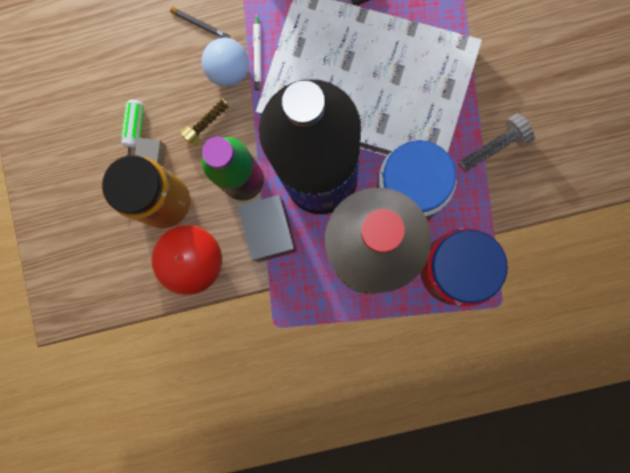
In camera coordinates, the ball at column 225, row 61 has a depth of 73.4 cm.
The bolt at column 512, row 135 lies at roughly 73.8 cm from the camera.
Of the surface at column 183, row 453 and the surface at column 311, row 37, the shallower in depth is the surface at column 311, row 37.
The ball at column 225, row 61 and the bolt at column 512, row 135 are 34.3 cm apart.
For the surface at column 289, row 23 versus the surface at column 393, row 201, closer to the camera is the surface at column 393, row 201.
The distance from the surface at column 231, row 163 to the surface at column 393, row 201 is 20.2 cm.
